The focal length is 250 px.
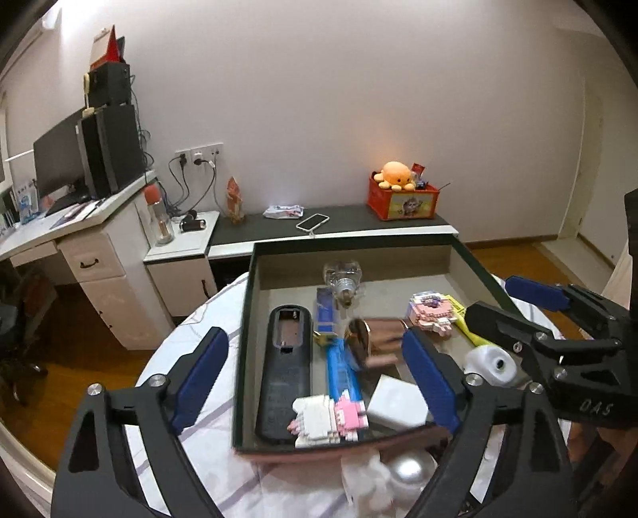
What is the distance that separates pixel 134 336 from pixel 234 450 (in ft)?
3.68

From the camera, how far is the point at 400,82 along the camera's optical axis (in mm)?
925

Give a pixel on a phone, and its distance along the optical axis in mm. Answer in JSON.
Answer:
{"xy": [313, 221], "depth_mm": 1111}

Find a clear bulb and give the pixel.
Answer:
[345, 279]

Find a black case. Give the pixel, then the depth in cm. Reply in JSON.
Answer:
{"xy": [285, 371], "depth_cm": 19.9}

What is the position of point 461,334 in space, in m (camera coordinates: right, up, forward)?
(0.166, -0.082, 0.231)

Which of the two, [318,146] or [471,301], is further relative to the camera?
[318,146]

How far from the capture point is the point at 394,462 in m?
0.12

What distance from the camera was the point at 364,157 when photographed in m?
1.14

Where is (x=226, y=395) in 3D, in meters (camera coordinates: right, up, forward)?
(-0.078, -0.119, 0.187)

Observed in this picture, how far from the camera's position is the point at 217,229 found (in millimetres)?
1074

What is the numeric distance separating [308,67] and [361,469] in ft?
4.07

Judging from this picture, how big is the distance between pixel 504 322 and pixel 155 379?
0.15 meters

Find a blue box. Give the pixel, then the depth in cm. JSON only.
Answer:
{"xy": [339, 359], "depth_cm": 20.6}

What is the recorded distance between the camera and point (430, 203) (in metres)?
1.11

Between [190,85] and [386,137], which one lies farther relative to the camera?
[386,137]

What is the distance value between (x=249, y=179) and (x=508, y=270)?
1847 mm

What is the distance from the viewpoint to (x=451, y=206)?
4.576ft

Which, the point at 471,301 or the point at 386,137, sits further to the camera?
the point at 386,137

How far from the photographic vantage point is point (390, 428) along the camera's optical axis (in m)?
0.16

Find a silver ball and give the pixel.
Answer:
(411, 468)

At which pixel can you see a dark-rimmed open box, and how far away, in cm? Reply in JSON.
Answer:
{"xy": [245, 339], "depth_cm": 19.2}

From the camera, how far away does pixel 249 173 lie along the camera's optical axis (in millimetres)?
1097
